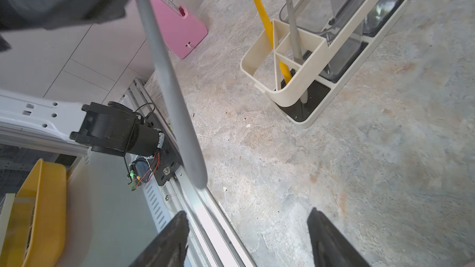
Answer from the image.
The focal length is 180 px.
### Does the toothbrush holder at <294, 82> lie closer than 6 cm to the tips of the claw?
no

